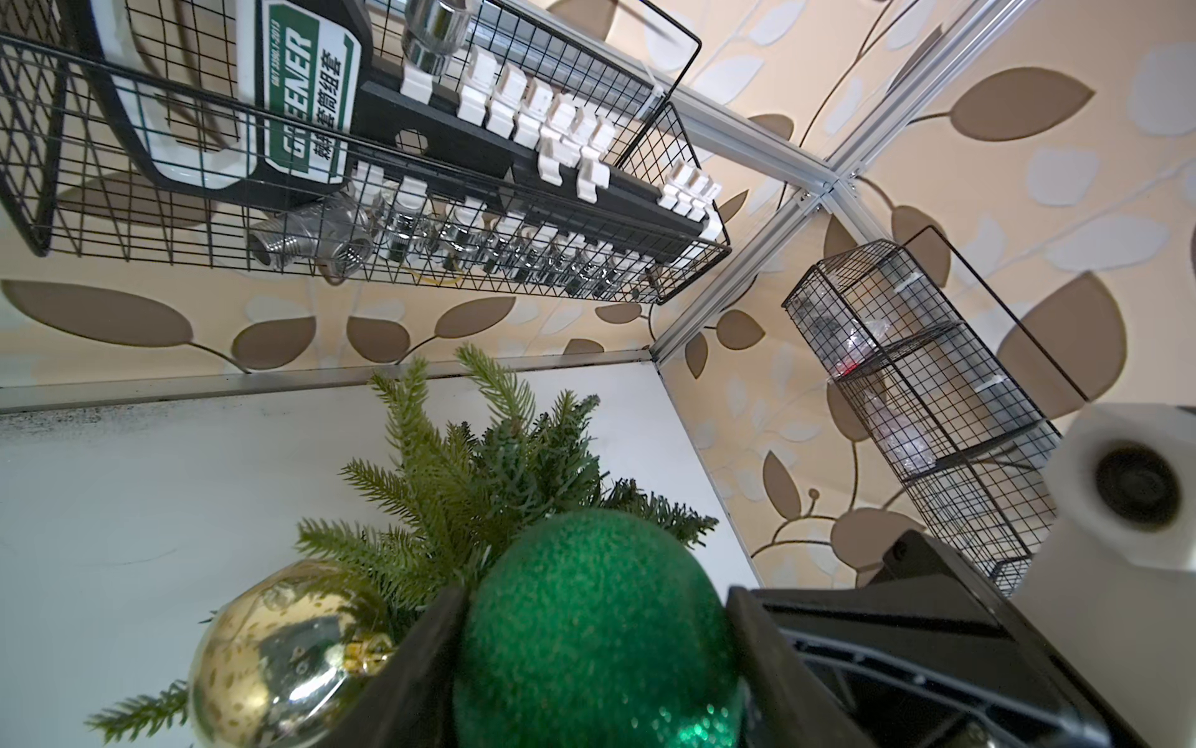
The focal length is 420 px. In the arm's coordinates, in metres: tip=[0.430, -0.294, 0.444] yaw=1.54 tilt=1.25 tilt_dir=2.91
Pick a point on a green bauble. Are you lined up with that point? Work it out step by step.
Green bauble: pixel (596, 621)
Spot straight below the gripper: (597, 609)
Error right in the picture ≈ -0.013 m
Error up in the picture ≈ -0.008 m
Picture right, in the arm's axes = (cos(yaw), sin(yaw)) = (cos(1.54), sin(1.54)) = (0.031, 1.000)
Picture up, in the arm's axes = (-sin(yaw), cos(yaw)) = (-1.000, 0.031)
Move = error right × picture right + error up × picture up = -0.013 × (0.031, 1.000) + (-0.008) × (-1.000, 0.031) = (0.008, -0.013) m
New position = tip + move = (0.430, -0.294) + (0.008, -0.013) = (0.438, -0.307) m
Distance to move = √(0.008² + (-0.013)²) = 0.015 m
Lined up (within 0.02 m)? 0.015 < 0.02, so yes
